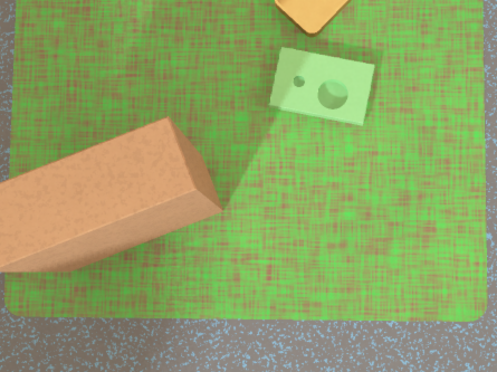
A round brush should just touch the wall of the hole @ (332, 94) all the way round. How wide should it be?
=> 2.0 cm
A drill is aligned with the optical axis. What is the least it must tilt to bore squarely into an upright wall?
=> 83 deg
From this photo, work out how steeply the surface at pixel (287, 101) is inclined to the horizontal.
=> 1 deg
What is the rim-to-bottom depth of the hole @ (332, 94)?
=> 0.7 cm
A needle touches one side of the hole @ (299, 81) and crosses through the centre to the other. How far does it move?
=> 0.8 cm
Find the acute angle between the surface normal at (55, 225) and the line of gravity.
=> 0 deg
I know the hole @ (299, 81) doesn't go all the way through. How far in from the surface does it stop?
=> 0.4 cm
